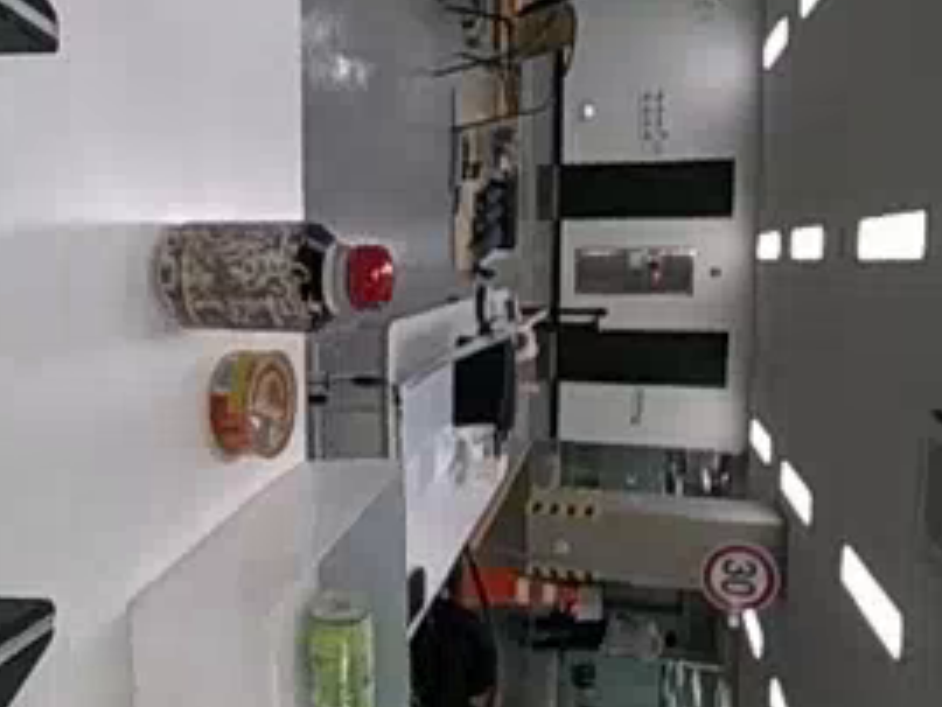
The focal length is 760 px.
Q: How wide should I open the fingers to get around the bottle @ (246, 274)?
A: approximately 6.1 cm
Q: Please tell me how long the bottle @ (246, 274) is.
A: approximately 13.8 cm
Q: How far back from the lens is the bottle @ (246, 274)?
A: approximately 41.8 cm
